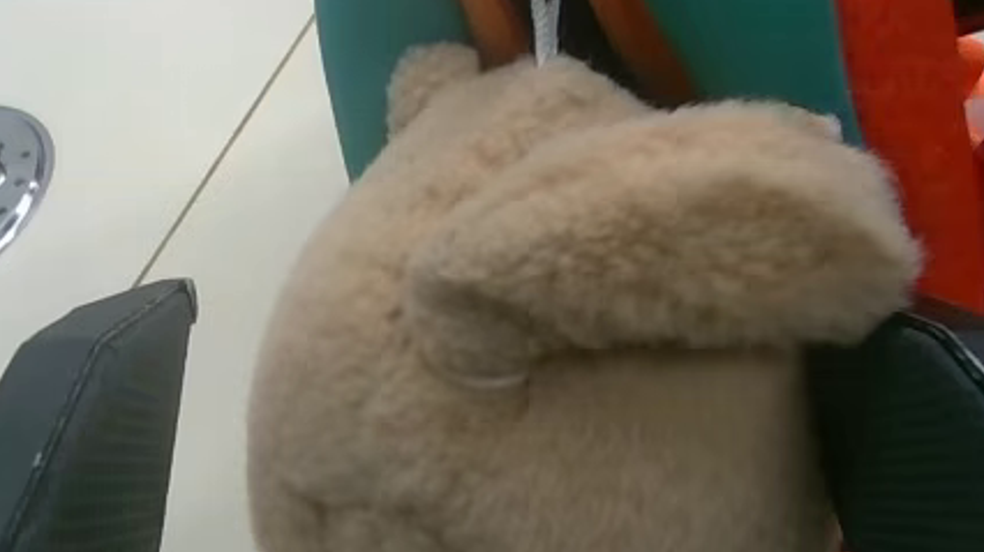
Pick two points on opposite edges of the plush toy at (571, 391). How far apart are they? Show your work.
True size ≈ 5.3 cm
Endpoints: (278, 305), (819, 464)
Size in pixels = √((819 − 278)² + (464 − 305)²) = 564 px
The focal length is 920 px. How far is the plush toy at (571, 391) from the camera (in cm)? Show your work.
Depth = focal length × true size / size in pixels = 920 × 5.3 / 564 = 8.6 cm
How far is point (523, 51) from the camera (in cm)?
11.3
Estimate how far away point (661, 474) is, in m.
0.08
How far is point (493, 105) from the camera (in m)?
0.09
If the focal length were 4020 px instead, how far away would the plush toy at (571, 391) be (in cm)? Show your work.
Depth = focal length × true size / size in pixels = 4020 × 5.3 / 564 = 37.8 cm
